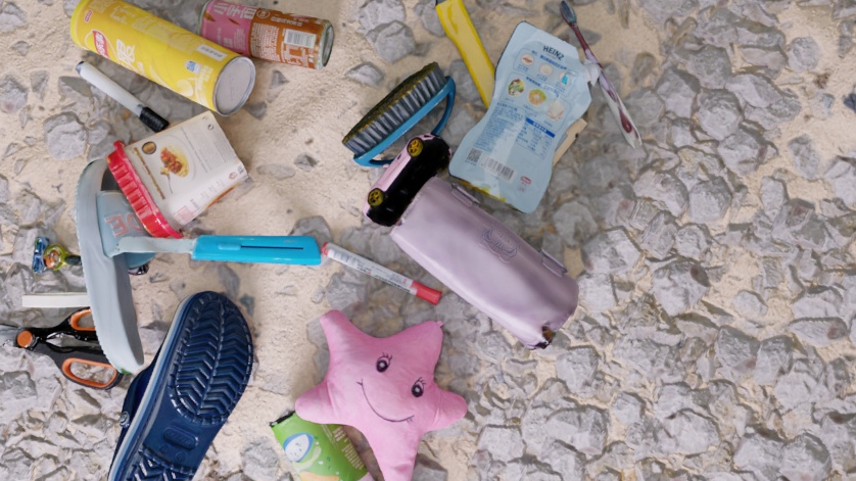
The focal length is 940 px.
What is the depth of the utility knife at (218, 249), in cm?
102.6
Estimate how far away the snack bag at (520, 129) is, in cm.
102.0
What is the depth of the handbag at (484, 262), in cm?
98.3
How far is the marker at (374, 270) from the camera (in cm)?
105.7
